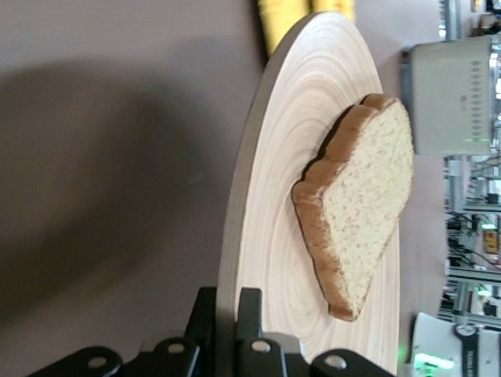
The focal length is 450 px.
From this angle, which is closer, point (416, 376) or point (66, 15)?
point (66, 15)

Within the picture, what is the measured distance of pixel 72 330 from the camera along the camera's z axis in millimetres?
245

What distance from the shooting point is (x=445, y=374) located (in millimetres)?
1059

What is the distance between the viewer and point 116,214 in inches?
10.62

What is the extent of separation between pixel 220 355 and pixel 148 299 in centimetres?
16.5

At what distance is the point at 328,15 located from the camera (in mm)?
226

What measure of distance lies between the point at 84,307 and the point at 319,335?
131mm

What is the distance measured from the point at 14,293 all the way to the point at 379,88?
0.256m

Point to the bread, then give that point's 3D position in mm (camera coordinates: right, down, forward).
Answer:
[363,197], at (66, 5, 264)

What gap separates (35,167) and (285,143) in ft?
0.406

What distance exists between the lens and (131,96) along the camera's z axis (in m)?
0.276

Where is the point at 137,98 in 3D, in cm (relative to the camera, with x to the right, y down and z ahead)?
(-7.1, -5.7, 28.0)

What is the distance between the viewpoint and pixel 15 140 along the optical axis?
212 mm

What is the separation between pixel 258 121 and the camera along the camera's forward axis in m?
0.169

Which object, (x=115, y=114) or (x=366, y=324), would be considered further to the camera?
(x=366, y=324)

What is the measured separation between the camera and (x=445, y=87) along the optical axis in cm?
92.6

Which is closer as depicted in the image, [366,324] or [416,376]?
[366,324]

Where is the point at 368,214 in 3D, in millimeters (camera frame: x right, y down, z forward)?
(71, 15, 271)
